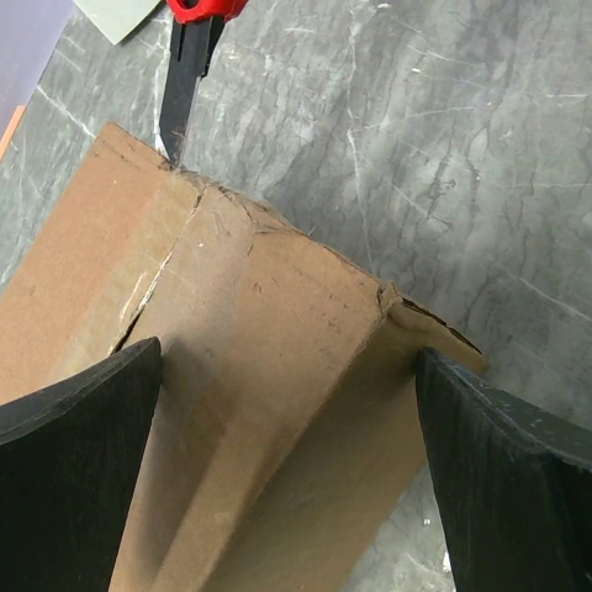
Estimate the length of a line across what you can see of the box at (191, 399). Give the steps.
Actual span ~ 18.6 cm
Endpoints: (8, 285), (384, 520)
Span in pixels = sqrt((384 - 8)**2 + (520 - 285)**2) = 443 px
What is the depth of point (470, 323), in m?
0.20
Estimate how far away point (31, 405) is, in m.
0.09
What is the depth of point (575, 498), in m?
0.06
